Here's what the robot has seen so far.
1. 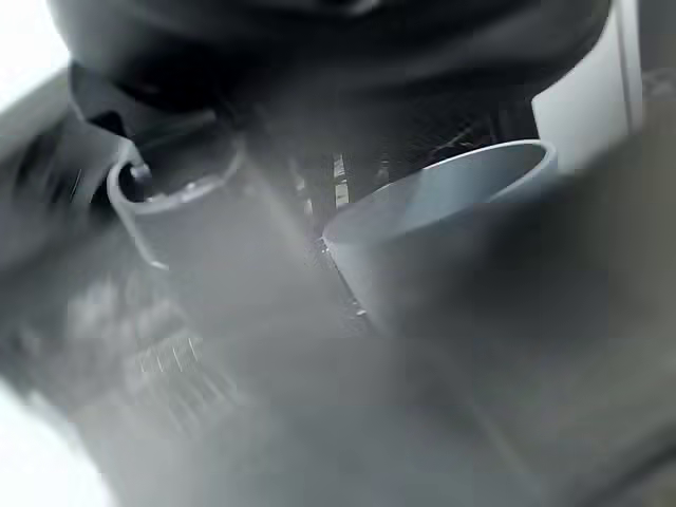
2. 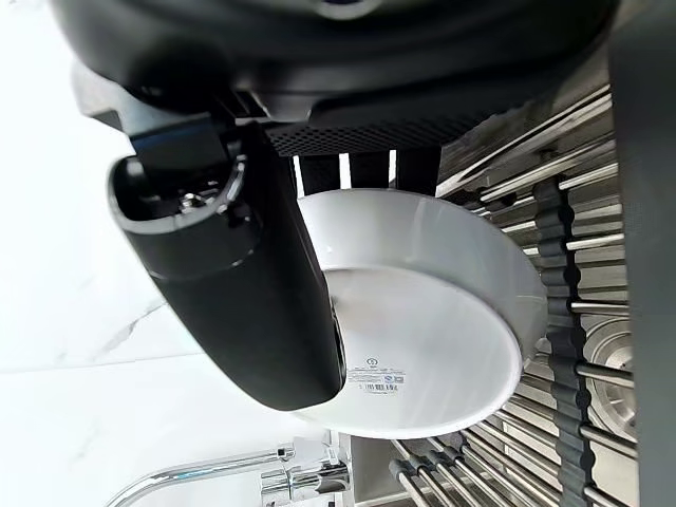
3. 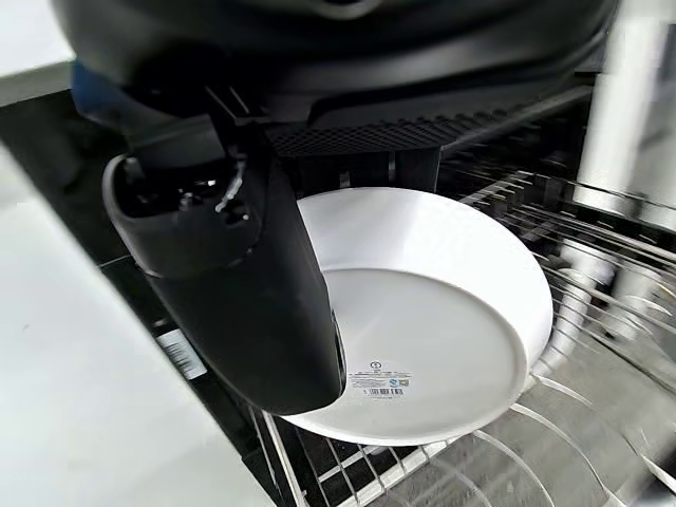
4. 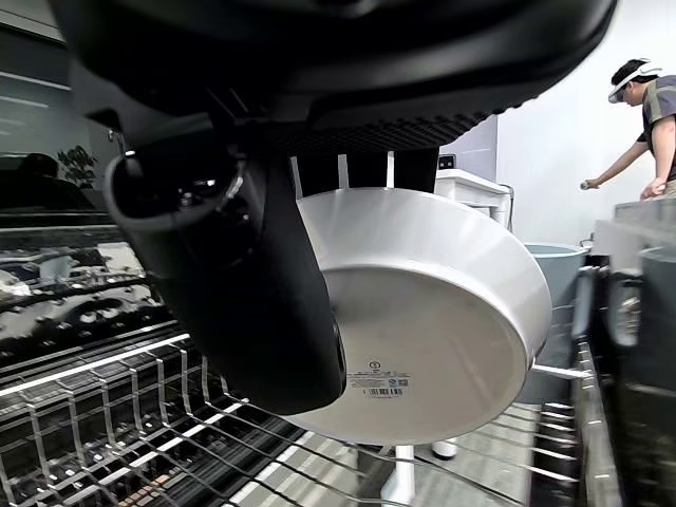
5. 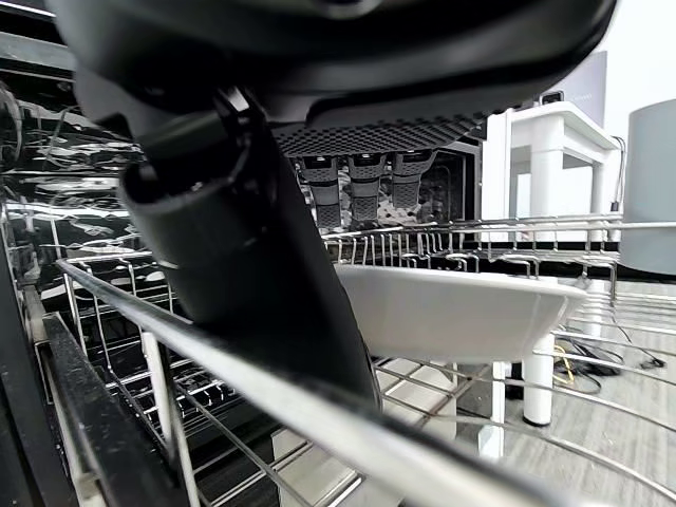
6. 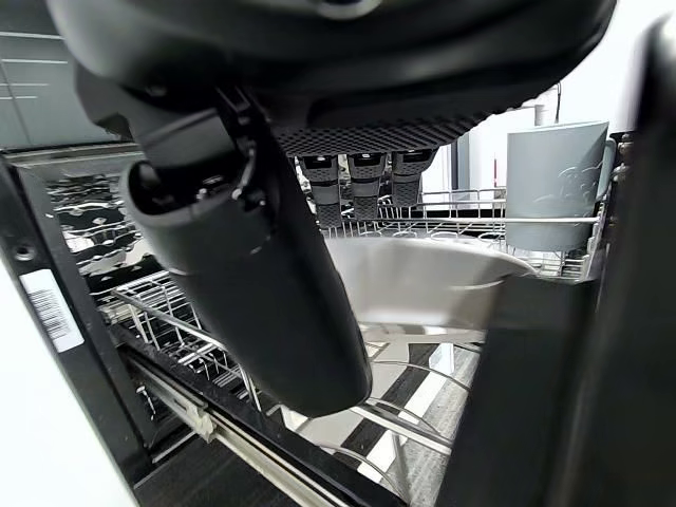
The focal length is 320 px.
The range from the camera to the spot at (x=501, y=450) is seven centimetres.
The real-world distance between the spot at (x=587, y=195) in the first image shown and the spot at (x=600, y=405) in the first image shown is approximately eight centimetres.
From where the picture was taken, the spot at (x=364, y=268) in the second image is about ten centimetres away.
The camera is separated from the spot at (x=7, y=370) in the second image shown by forty-two centimetres.
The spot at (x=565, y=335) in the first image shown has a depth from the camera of eight centimetres.
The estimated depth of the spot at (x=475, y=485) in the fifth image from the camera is three centimetres.
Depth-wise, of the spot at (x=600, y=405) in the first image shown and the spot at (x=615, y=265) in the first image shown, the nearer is the spot at (x=615, y=265) in the first image shown.
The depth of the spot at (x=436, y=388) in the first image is seven centimetres.
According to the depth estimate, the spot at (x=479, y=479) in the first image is nine centimetres from the camera.
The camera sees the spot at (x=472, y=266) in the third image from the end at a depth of eleven centimetres.
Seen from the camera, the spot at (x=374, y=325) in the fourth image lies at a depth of twelve centimetres.
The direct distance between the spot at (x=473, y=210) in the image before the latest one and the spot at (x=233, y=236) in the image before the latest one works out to fifty-four centimetres.
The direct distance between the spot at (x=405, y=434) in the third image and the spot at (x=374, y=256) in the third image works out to sixteen centimetres.
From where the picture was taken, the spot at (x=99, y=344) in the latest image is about twenty-four centimetres away.
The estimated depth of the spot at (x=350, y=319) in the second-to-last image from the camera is seven centimetres.
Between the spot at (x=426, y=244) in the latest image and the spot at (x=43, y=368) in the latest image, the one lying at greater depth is the spot at (x=43, y=368) in the latest image.
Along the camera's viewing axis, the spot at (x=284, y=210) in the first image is nine centimetres out.
